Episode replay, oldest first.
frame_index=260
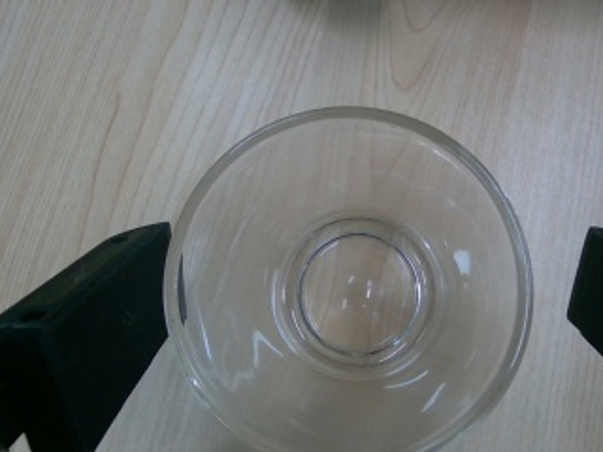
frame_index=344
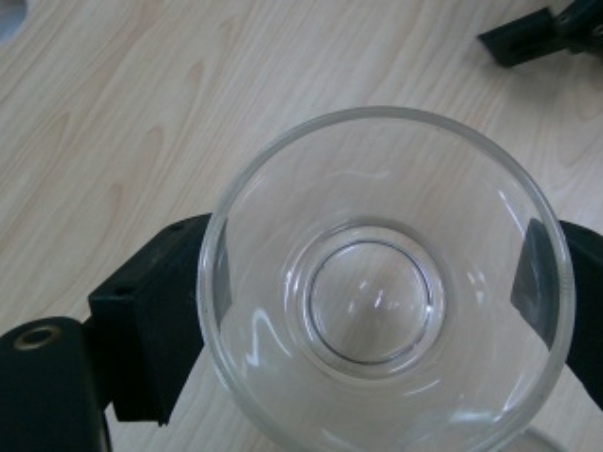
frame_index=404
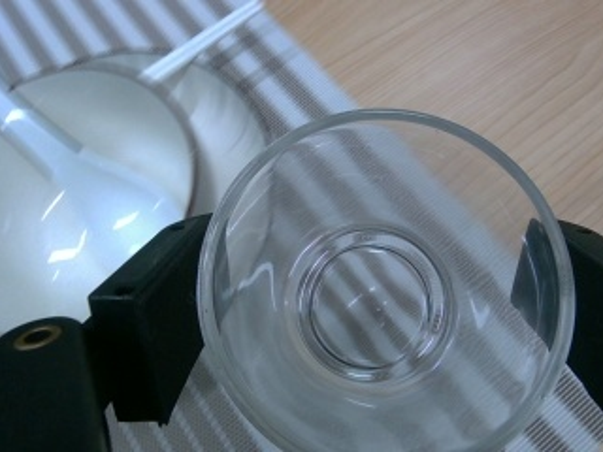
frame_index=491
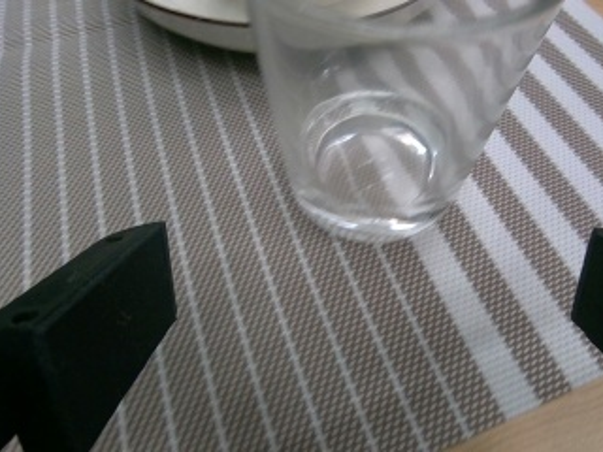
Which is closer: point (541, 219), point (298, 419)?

point (298, 419)

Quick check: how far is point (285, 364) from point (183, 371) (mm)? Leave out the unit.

31

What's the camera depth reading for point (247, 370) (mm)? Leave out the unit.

124

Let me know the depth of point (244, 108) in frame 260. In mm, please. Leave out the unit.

187

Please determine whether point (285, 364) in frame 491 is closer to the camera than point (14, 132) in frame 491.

Yes.

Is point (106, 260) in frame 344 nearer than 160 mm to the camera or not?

No.

